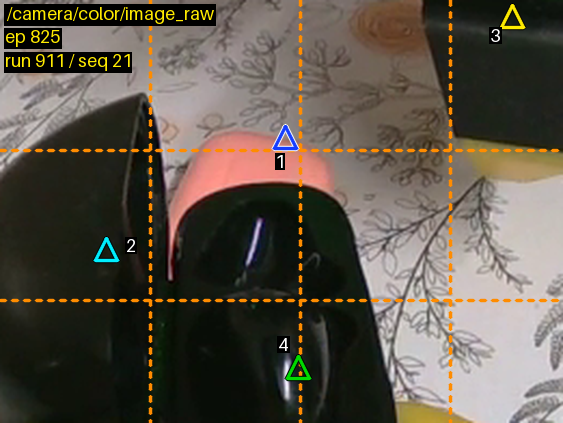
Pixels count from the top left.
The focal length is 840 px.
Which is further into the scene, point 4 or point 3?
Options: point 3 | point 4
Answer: point 3
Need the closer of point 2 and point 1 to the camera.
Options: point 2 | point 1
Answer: point 2
